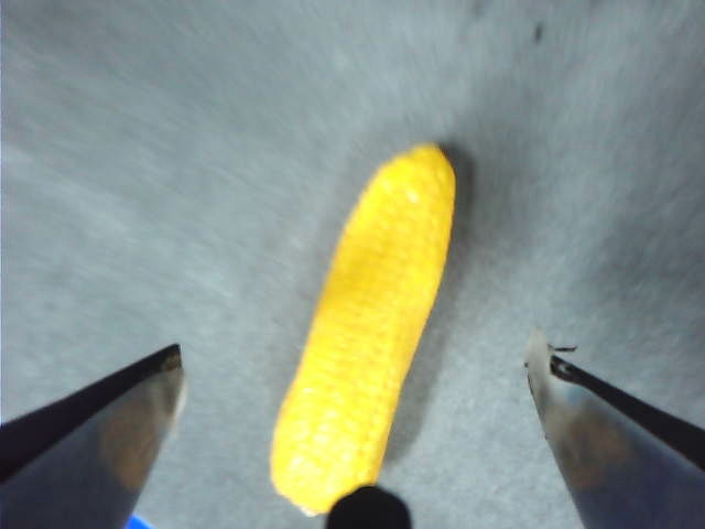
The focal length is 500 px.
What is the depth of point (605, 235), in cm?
18.0
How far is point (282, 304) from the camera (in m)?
0.208
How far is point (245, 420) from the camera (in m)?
0.212
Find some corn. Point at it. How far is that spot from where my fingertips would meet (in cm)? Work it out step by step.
Where the fingertips would meet: pixel (360, 358), depth ≈ 13.4 cm
Corn: pixel (336, 413), depth ≈ 16.3 cm
Ahead = object depth − fingertip depth = 16.3 − 13.4 = 2.9 cm
Right of the fingertips ≈ -0.8 cm
Down from the fingertips ≈ 2.3 cm
Total distance = √(ahead² + right² + down²) = √(2.9² + (-0.8)² + 2.3²) = 3.8 cm
